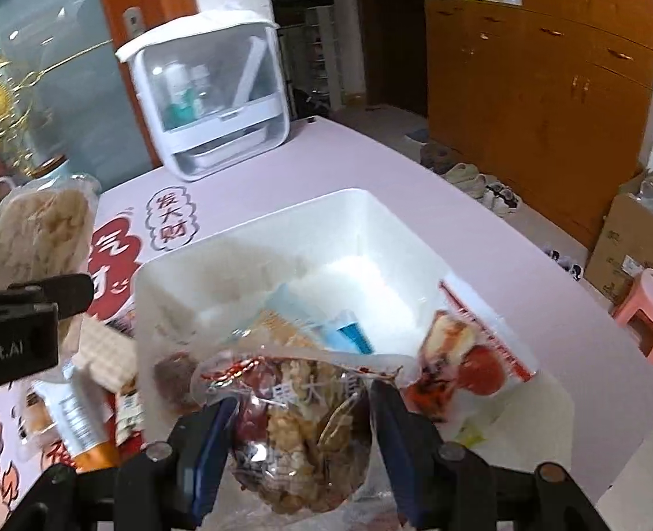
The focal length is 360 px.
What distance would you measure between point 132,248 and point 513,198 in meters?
1.770

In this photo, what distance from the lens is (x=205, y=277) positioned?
336 mm

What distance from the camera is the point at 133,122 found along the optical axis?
66.0 cm

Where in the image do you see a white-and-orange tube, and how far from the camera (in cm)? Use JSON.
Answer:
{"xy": [81, 425], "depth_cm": 22.3}

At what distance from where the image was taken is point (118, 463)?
0.754ft

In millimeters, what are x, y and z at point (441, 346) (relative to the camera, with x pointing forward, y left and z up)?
(207, -72, -49)

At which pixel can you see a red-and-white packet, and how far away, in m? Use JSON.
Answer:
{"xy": [470, 356], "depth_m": 0.198}

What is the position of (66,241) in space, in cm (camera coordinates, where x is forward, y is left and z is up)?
(13.8, 12.6, 1.4)

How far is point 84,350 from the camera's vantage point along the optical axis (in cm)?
28.3

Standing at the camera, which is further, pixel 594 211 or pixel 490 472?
pixel 594 211

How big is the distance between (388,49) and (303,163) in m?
2.730

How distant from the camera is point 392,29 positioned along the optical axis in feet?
8.153

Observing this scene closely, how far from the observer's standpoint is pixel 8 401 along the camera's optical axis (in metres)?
0.280

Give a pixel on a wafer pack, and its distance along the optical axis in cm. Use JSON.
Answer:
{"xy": [106, 356], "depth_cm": 28.6}

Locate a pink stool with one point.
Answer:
(650, 309)

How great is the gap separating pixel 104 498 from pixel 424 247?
26.4 centimetres

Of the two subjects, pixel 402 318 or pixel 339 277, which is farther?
pixel 339 277

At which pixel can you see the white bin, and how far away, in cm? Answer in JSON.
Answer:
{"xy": [360, 208], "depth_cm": 36.0}

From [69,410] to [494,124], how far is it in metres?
2.024

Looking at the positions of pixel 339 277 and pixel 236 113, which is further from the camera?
pixel 236 113

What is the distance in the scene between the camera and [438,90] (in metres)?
1.891

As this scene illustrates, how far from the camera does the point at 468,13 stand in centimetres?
140.9
